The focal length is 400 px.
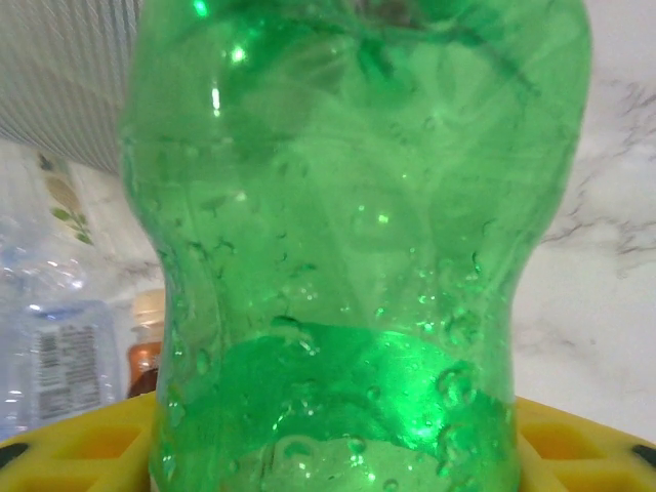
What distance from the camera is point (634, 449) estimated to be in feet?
0.205

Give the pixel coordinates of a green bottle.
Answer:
[349, 256]

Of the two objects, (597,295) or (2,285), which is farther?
(2,285)

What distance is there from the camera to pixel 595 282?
0.194 meters

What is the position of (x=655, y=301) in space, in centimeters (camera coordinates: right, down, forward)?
(15.4, 2.5, 18.8)

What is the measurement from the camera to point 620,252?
7.63 inches

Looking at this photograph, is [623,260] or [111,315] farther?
[111,315]

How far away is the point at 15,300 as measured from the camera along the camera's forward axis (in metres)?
0.228

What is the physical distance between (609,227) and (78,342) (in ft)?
0.944

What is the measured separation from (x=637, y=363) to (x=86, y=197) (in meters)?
0.324

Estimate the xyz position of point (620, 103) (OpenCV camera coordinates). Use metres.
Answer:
(0.148, -0.074, 0.202)

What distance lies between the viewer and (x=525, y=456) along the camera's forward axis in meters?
0.061

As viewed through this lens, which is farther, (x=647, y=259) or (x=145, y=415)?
(x=647, y=259)

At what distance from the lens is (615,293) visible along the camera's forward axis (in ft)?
0.630

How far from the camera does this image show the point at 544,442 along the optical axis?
7.0cm

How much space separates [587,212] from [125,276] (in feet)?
0.862

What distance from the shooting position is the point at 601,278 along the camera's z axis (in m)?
0.194

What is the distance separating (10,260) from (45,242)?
0.021 m
